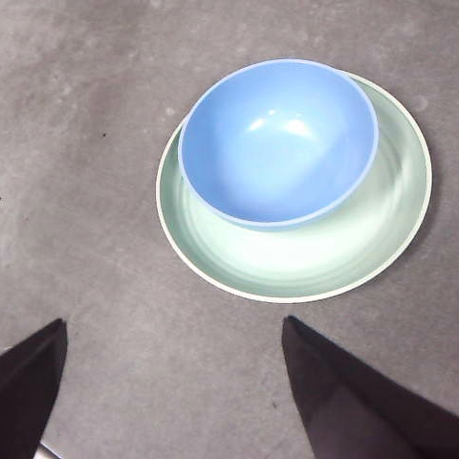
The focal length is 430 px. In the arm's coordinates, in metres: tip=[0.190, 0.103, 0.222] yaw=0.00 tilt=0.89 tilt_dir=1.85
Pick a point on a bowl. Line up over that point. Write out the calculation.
Bowl: at (277, 143)
Where the gripper would land: (268, 400)
Offset right in the picture ≈ 0.028 m
Offset up in the picture ≈ 0.200 m
Picture right, in the arm's axes = (cos(yaw), sin(yaw)) = (cos(0.00), sin(0.00)) = (1.000, 0.000)
Picture up, in the arm's axes = (-sin(yaw), cos(yaw)) = (0.000, 1.000)
Move = offset right · picture right + offset up · picture up = 0.028 · (1.000, 0.000) + 0.200 · (0.000, 1.000) = (0.028, 0.200) m
Goal = tip + move = (0.190, 0.103) + (0.028, 0.200) = (0.218, 0.303) m
Distance to move = √(0.028² + 0.200²) = 0.202 m
Lined up before the move (within 0.02 m)? 0.202 ≥ 0.02, so no
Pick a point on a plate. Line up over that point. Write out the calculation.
Plate: at (318, 252)
Where the gripper would land: (268, 400)
Offset right in the picture ≈ 0.047 m
Offset up in the picture ≈ 0.099 m
Picture right, in the arm's axes = (cos(yaw), sin(yaw)) = (cos(0.00), sin(0.00)) = (1.000, 0.000)
Picture up, in the arm's axes = (-sin(yaw), cos(yaw)) = (0.000, 1.000)
Move = offset right · picture right + offset up · picture up = 0.047 · (1.000, 0.000) + 0.099 · (0.000, 1.000) = (0.047, 0.099) m
Goal = tip + move = (0.190, 0.103) + (0.047, 0.099) = (0.237, 0.202) m
Distance to move = √(0.047² + 0.099²) = 0.110 m
Lined up before the move (within 0.02 m)? 0.110 ≥ 0.02, so no
